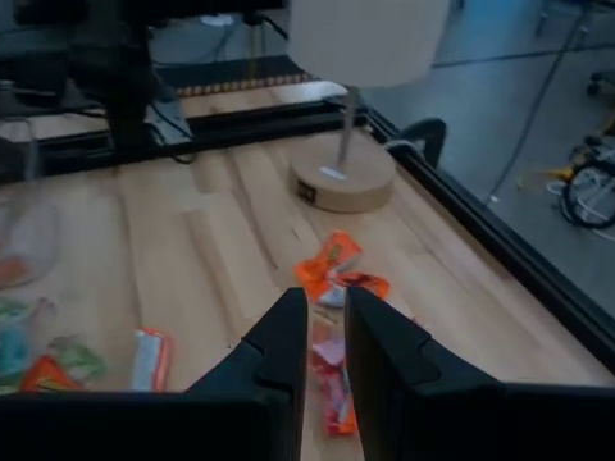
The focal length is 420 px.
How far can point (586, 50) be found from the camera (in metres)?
3.63

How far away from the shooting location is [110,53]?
1.547ft

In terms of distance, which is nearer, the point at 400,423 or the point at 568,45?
the point at 400,423

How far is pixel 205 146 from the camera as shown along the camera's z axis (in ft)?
1.99

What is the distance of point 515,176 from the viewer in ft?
7.13

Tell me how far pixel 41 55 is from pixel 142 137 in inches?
9.78

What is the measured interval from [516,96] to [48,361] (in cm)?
322.0

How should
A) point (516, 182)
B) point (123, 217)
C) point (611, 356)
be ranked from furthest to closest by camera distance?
1. point (516, 182)
2. point (123, 217)
3. point (611, 356)

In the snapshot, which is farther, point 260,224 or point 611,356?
point 260,224

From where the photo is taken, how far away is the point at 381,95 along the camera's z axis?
2829 mm

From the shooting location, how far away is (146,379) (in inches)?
12.61

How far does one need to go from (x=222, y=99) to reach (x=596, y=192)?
1.87 meters

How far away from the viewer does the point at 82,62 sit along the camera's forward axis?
0.47 meters

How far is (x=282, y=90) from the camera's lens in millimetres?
773

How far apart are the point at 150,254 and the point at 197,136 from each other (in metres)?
0.23

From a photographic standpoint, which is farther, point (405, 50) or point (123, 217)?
point (123, 217)

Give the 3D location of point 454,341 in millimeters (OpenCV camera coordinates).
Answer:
(137, 104, 400)

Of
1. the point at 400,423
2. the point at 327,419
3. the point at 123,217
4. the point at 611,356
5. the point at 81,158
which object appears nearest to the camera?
the point at 400,423

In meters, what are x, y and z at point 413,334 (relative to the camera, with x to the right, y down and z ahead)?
(0.019, 0.019, 0.078)

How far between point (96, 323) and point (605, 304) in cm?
176.0

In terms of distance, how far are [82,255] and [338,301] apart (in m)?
0.28

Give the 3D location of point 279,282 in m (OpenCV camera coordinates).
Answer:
(-0.030, 0.054, 0.437)

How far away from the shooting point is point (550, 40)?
12.325ft
